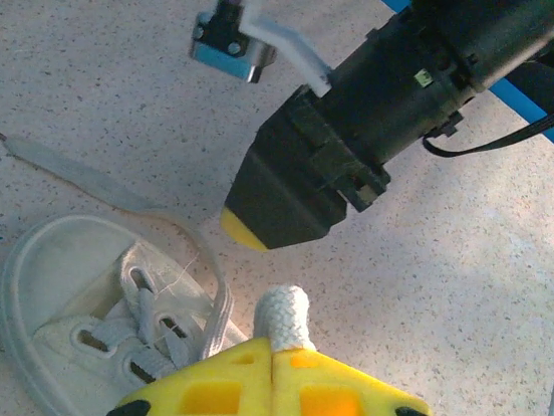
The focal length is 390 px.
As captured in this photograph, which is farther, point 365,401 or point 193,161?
point 193,161

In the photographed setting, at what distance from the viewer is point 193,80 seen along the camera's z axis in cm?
35.2

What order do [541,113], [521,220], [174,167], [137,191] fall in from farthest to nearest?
1. [541,113]
2. [521,220]
3. [174,167]
4. [137,191]

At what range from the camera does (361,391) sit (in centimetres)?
6.7

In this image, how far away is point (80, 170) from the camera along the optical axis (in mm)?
273

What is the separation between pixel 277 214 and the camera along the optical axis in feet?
0.67

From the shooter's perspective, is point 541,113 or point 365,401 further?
point 541,113

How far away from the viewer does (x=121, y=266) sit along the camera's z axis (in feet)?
0.65

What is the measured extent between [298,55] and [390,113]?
0.05 m

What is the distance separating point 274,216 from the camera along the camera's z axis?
20.6cm

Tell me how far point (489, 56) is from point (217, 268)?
201 mm

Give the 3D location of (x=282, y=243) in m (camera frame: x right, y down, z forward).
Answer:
(0.003, 0.019, 0.213)

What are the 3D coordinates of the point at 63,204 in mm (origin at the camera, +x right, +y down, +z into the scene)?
(-143, -2, 257)

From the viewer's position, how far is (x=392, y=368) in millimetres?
290

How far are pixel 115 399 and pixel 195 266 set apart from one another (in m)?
0.11

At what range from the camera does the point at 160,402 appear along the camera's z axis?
62 mm

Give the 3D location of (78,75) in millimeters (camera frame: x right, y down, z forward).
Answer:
(-159, -106, 310)

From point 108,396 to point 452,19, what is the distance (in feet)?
0.74

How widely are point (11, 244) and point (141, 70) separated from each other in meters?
0.18

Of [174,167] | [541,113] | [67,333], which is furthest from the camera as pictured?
[541,113]

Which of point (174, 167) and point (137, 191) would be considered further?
point (174, 167)

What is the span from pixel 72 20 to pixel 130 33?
0.05 metres

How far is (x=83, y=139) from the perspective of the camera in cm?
28.6
